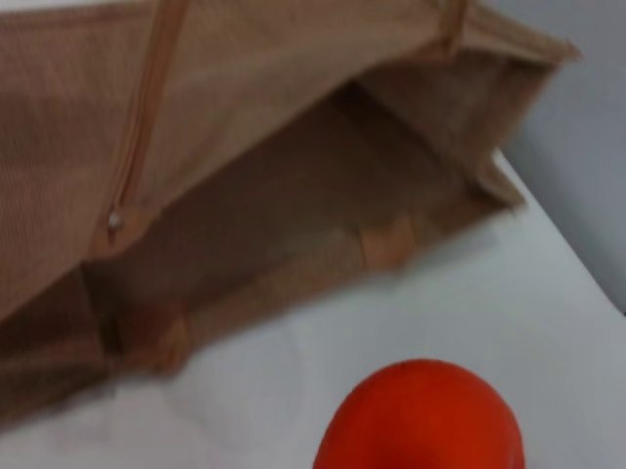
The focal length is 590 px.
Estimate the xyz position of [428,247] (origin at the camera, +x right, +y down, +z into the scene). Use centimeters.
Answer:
(7.9, 0.9, 42.7)

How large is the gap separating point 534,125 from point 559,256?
0.117m

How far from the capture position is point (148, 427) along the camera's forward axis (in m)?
0.331

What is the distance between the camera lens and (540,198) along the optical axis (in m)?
0.517

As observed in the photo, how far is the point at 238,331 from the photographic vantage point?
0.368 m

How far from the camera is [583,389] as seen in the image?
41.9cm

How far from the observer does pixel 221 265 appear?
0.375 metres

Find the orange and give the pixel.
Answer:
(420, 414)

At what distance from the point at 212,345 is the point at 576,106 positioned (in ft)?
1.092

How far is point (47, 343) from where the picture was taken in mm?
318

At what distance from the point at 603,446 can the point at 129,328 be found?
0.319 metres

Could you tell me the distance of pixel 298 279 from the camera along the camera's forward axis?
390 mm

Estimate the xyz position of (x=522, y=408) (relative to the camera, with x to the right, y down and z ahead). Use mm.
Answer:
(135, 116, 399)

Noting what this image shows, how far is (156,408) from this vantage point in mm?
336

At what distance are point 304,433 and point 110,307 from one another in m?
0.136

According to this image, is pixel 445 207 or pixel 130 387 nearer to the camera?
pixel 130 387

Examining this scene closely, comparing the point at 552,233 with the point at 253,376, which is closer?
the point at 253,376

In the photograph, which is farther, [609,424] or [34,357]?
[609,424]
